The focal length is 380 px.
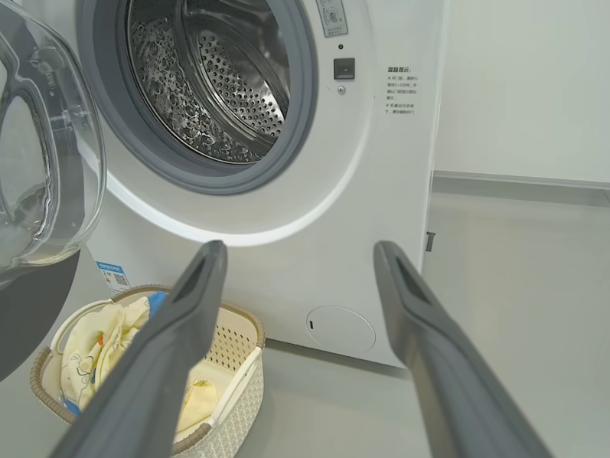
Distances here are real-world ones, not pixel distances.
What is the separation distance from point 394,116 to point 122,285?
1.880ft

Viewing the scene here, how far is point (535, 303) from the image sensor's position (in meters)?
0.739

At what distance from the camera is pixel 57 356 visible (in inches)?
19.56

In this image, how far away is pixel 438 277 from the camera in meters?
0.819

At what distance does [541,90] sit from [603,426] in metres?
0.706

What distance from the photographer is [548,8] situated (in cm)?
81.0

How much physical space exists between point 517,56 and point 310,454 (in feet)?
2.995

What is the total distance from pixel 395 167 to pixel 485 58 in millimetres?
648

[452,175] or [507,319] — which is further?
[452,175]

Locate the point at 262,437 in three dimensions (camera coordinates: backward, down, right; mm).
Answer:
(-533, 306, -64)

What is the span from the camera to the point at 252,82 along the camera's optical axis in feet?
2.561

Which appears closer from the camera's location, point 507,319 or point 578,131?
point 507,319

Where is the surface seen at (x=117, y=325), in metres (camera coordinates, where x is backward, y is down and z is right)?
(-0.520, 0.139, -0.271)

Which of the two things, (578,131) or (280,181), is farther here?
(578,131)

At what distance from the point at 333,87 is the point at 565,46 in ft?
2.335

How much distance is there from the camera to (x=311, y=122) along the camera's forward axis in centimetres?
44.2

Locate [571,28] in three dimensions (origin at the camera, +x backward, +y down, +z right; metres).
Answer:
(-0.816, -0.418, 0.555)

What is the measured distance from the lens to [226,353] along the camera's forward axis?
0.597m

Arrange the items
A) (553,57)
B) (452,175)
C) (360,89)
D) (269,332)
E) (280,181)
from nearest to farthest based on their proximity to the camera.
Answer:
(360,89) < (280,181) < (269,332) < (553,57) < (452,175)

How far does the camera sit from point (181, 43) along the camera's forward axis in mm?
750

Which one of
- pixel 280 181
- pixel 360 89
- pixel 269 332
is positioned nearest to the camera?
pixel 360 89

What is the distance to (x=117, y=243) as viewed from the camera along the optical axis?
633 millimetres

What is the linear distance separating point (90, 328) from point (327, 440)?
37.4 cm
